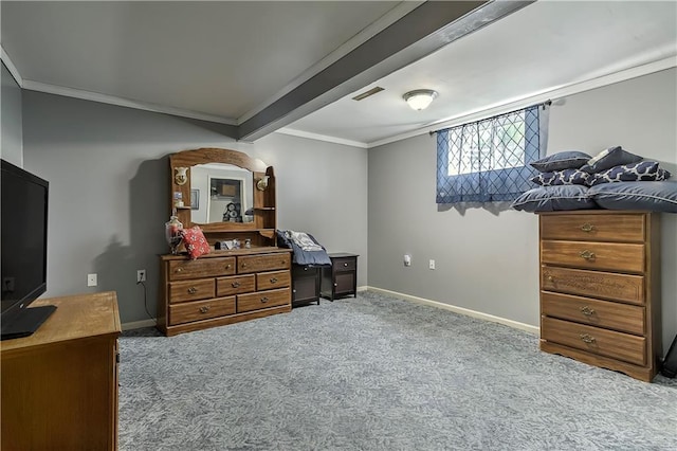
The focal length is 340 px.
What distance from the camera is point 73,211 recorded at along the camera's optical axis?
3.17 m

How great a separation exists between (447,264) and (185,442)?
3.30 meters

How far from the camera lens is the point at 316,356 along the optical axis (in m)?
2.69

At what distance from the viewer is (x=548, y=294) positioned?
8.97 feet

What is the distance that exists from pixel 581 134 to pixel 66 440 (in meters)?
3.92

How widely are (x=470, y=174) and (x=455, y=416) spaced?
2.72m

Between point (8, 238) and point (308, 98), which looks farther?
point (308, 98)

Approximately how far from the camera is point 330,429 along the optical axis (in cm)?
175

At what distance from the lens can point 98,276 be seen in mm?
3283

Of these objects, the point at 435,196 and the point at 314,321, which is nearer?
the point at 314,321

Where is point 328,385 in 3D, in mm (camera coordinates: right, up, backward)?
(-66, -1047, -2211)

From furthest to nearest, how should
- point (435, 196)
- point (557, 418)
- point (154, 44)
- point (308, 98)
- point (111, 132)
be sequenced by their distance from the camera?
point (435, 196) → point (111, 132) → point (308, 98) → point (154, 44) → point (557, 418)

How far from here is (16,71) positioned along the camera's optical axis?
2.71m

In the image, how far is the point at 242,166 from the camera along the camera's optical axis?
4047mm

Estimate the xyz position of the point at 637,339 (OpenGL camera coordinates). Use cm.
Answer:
(203, -77, -229)

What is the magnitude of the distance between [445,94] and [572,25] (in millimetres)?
1225

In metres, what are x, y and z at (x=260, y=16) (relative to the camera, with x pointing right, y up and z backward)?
(-0.46, 1.25, -2.02)

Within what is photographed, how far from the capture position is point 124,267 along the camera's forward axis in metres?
3.41

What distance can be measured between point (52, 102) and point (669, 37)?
488 cm

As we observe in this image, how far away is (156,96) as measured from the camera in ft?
11.0

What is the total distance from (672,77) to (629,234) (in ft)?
4.11

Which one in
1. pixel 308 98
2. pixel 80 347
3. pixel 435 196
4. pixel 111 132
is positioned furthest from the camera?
pixel 435 196

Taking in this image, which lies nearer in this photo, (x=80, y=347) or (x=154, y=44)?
(x=80, y=347)
